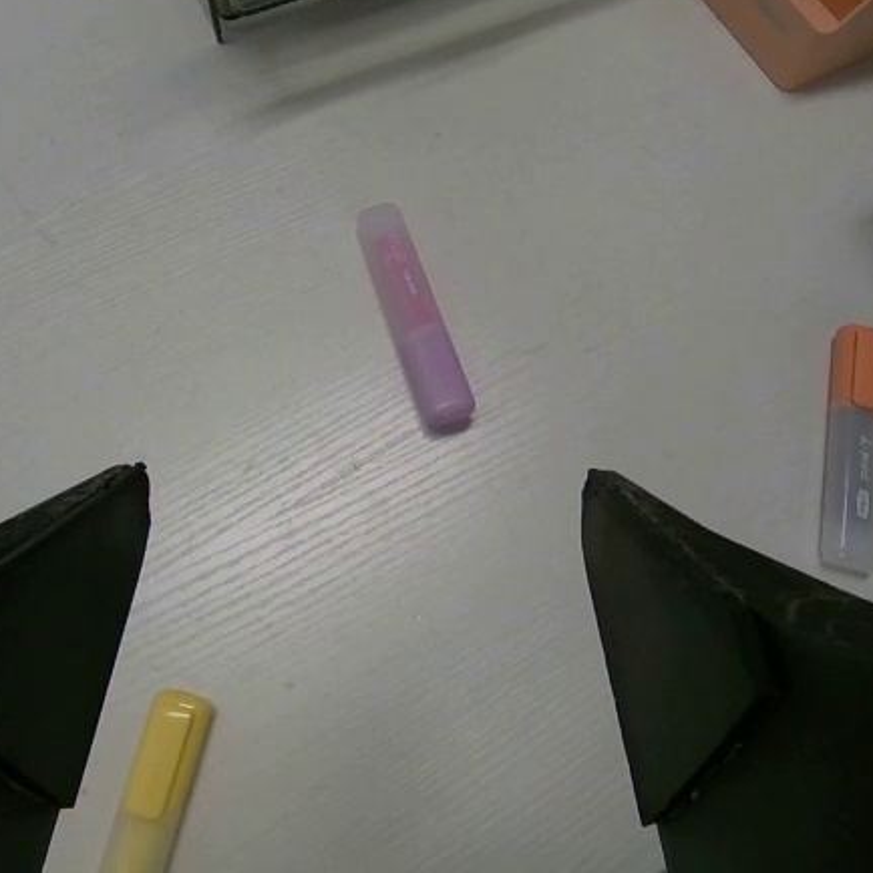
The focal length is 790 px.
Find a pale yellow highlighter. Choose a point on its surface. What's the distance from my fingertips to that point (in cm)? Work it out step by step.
Where the fingertips would meet: at (360, 487), depth ≈ 14.9 cm
Pale yellow highlighter: at (157, 777), depth ≈ 29.7 cm
Ahead = object depth − fingertip depth = 29.7 − 14.9 = 14.8 cm
Right of the fingertips ≈ -8.2 cm
Down from the fingertips ≈ 12.7 cm
Total distance = √(ahead² + right² + down²) = √(14.8² + (-8.2)² + 12.7²) = 21.2 cm
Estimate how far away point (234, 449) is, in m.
0.358
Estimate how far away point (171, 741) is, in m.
0.302
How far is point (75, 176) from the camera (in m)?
0.408
